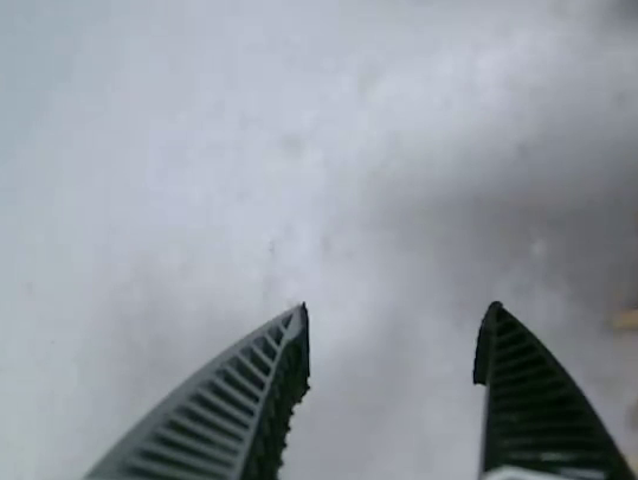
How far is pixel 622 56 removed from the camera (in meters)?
0.155

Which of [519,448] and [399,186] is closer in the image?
[519,448]

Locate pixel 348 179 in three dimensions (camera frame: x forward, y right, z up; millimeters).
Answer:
(180, 10, 20)

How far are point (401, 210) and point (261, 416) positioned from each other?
3.64 inches

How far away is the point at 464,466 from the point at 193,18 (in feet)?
0.660

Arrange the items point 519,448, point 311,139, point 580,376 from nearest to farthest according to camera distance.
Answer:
point 519,448
point 580,376
point 311,139

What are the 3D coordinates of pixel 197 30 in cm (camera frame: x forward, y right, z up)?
(22.8, -5.2, 8.9)

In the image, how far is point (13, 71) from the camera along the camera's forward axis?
0.880 ft

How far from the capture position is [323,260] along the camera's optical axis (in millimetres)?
175

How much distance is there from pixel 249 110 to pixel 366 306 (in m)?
0.090

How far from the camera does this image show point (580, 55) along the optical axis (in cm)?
16.0

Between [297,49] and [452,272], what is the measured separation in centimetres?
10.6

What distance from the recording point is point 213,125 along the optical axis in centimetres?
21.0

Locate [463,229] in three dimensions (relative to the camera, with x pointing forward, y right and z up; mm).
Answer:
(160, 44, 3)

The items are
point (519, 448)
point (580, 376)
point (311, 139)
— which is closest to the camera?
point (519, 448)

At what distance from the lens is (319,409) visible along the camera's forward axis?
16.3 centimetres

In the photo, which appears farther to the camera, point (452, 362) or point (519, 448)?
point (452, 362)

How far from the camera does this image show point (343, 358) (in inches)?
6.45

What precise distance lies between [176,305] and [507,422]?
131 millimetres

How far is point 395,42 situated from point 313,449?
13.8cm

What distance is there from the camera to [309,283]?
17.5cm

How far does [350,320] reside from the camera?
166mm

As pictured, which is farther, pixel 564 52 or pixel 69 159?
pixel 69 159
